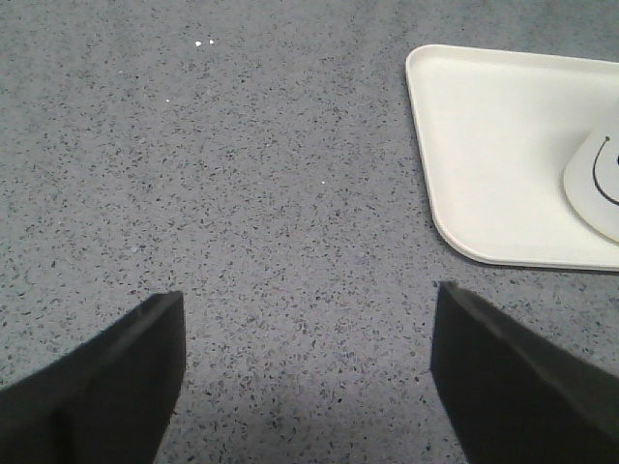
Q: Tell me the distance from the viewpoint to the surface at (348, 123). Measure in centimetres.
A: 36.2 centimetres
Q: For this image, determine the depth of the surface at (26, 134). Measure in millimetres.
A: 318 millimetres
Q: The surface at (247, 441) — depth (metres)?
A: 0.226 metres
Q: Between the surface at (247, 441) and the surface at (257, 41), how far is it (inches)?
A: 12.4 inches
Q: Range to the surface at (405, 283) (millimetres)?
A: 286 millimetres
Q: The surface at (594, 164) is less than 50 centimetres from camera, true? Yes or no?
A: Yes
